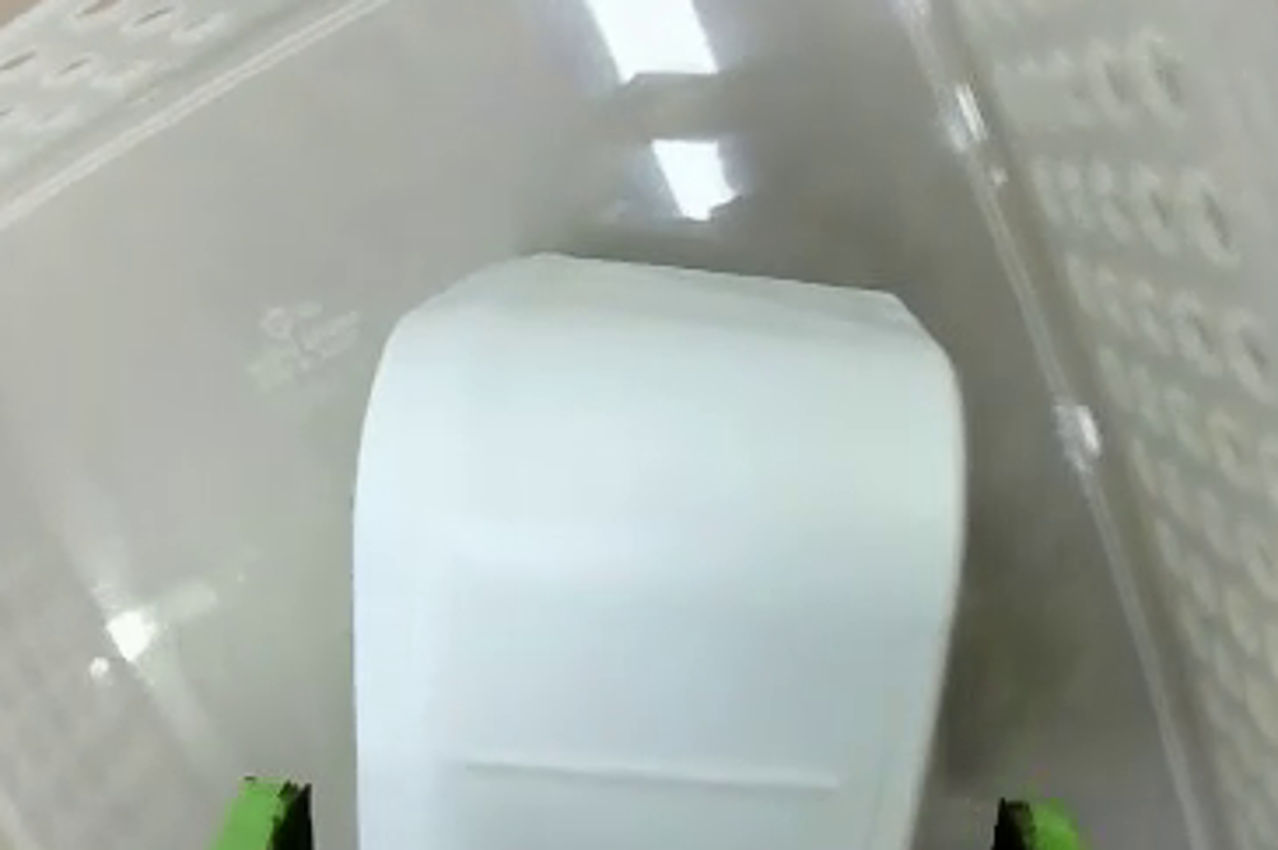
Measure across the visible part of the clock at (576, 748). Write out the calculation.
Actual size ≈ 4.4 cm
Endpoints: (358, 748), (929, 748)
Size in pixels = 929 - 358 = 571 px
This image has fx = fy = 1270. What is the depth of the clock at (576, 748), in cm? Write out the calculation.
Distance from the camera = focal length × actual size / size in pixels = 1270 × 4.4 / 571 = 9.8 cm
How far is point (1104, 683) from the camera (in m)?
0.169
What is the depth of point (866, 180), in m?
0.155
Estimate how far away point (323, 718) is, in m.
0.185
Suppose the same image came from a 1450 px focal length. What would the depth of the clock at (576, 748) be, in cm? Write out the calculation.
Distance from the camera = focal length × actual size / size in pixels = 1450 × 4.4 / 571 = 11.2 cm
